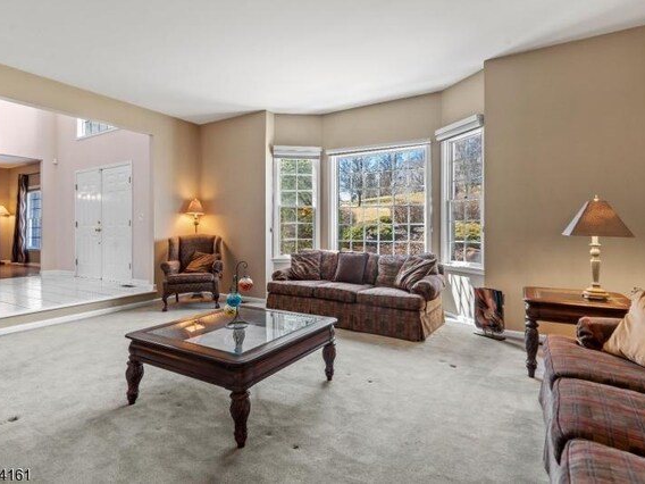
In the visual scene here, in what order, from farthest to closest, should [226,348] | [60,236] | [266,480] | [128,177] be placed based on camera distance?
[60,236] → [128,177] → [226,348] → [266,480]

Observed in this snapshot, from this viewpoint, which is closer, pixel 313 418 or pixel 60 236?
pixel 313 418

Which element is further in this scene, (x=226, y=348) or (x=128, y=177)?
(x=128, y=177)

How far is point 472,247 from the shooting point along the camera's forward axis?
14.0 ft

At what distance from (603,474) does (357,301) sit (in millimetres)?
2965

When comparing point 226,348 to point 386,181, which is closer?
point 226,348

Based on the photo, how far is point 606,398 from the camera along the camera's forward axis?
1426mm

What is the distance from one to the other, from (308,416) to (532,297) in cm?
190

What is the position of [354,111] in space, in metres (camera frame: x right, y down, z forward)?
(0.48, -1.91, 5.26)

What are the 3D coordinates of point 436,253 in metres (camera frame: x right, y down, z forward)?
(1.49, 0.15, 4.64)

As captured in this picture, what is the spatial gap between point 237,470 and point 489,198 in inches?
134

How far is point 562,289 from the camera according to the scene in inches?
124

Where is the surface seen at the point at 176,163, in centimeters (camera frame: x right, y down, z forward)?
(-233, -126, 583)

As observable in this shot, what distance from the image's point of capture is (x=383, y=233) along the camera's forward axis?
508cm

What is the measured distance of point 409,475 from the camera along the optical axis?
163 cm

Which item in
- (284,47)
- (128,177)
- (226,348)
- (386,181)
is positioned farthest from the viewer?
(128,177)

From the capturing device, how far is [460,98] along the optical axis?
4.31 meters

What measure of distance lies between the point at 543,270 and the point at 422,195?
177 centimetres

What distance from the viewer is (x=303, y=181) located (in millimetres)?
5622

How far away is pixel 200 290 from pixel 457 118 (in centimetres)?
408

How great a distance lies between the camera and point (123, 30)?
3259 millimetres

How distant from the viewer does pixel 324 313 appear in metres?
4.20

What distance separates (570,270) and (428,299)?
135cm
